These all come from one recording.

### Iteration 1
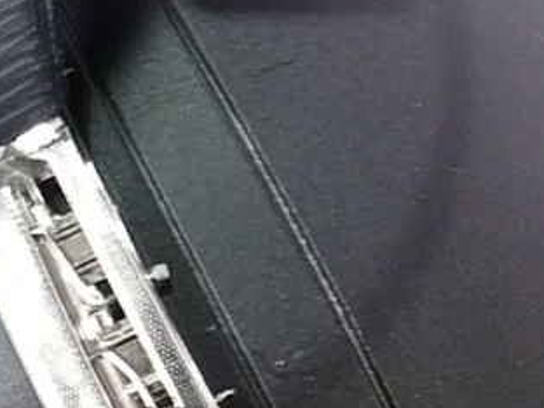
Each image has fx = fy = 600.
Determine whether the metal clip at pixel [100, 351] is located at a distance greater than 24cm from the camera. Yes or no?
No

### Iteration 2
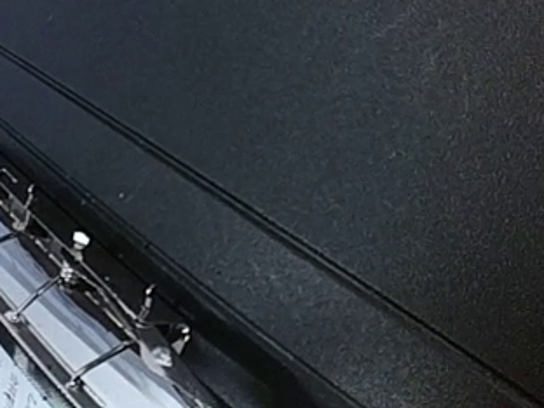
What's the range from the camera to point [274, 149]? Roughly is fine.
11cm
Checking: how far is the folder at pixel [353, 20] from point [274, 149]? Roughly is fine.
3cm
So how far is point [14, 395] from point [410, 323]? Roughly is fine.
12cm

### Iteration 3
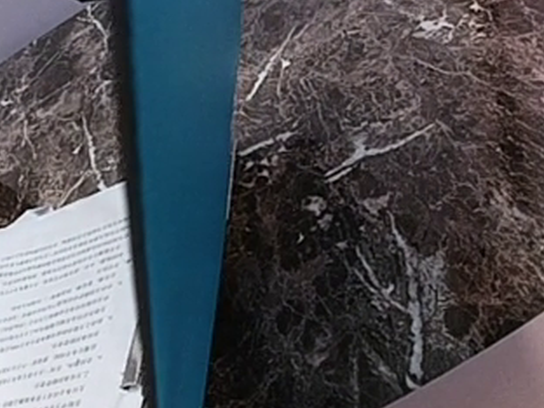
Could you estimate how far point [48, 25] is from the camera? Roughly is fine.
74cm
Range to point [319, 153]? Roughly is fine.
36cm
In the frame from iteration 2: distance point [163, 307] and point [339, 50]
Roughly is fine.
7cm
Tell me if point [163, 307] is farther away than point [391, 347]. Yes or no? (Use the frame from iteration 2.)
Yes

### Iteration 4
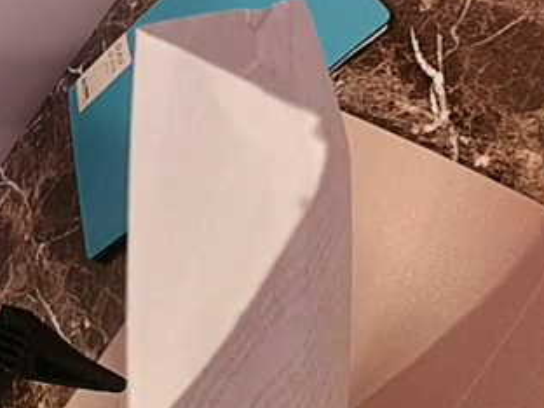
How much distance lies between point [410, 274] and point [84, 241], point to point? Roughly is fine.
31cm
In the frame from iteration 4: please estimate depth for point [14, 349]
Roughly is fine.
24cm
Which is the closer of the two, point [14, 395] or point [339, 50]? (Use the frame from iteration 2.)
Point [339, 50]

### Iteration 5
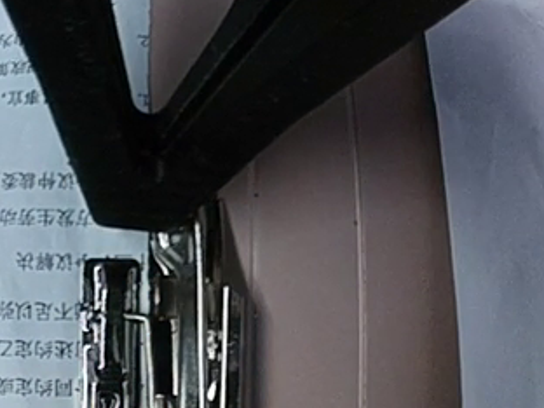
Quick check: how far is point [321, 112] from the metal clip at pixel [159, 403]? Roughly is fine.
7cm

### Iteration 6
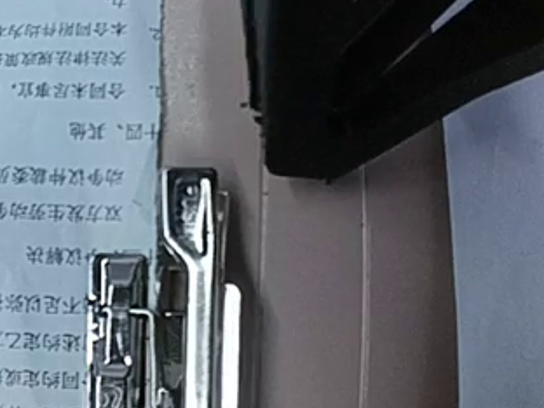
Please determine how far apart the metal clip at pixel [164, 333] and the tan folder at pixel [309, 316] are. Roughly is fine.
3cm
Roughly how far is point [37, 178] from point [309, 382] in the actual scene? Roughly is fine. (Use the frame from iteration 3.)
32cm
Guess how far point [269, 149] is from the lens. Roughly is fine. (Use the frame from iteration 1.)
12cm
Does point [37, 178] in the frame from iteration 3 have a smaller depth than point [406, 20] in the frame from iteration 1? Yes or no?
No
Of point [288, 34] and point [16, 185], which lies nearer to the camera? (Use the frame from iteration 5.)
Point [288, 34]
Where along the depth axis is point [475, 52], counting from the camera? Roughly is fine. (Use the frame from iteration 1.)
13cm
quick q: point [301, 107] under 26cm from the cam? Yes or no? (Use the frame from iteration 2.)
Yes
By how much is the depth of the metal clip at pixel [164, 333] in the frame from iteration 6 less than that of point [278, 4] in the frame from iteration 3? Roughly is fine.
39cm
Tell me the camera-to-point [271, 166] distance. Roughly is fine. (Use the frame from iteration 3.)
37cm
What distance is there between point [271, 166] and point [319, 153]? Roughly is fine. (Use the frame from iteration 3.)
3cm
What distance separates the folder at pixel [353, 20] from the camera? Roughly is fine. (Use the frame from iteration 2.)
10cm
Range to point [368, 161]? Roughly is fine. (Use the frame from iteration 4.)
35cm
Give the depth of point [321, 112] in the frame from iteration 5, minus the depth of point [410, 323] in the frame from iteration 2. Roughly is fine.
2cm
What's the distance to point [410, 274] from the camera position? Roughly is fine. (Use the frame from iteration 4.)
30cm
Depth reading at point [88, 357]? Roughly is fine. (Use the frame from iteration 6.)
10cm
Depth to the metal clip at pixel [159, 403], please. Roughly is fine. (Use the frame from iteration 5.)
10cm
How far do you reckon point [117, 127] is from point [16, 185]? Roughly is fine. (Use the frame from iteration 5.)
4cm
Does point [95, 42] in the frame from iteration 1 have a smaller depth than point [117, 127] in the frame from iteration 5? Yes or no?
No
